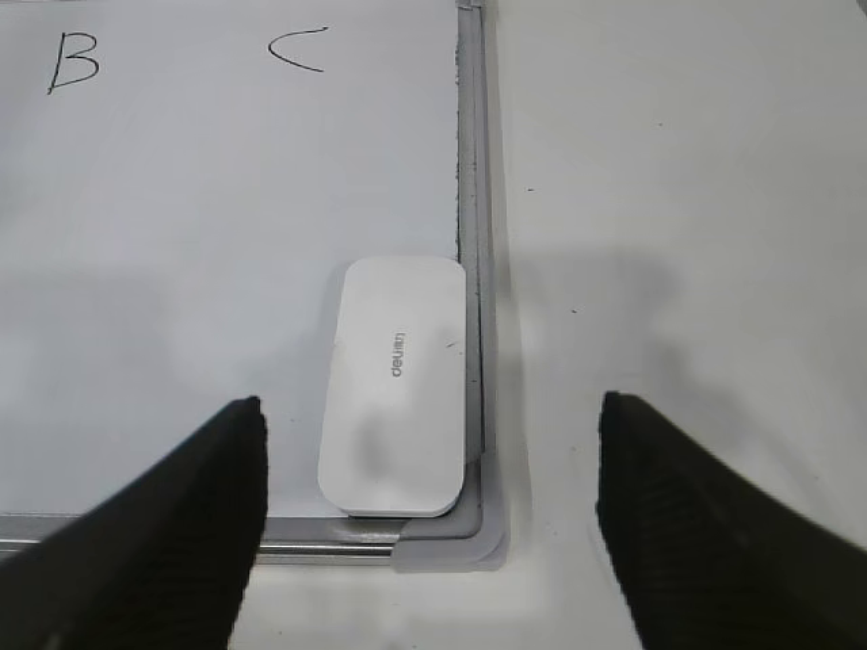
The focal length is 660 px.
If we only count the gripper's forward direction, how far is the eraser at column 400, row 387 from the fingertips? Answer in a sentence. In the pointing direction, the distance still to close between the jaws and the eraser at column 400, row 387 is 5.8in.
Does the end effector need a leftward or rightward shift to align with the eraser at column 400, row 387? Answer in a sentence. Aligning the TCP with the eraser at column 400, row 387 requires a shift to the left.
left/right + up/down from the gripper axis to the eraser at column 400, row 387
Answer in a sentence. In gripper coordinates, pointing the fingers straight at the eraser at column 400, row 387 calls for a shift of 0.4in left and 3.2in down.
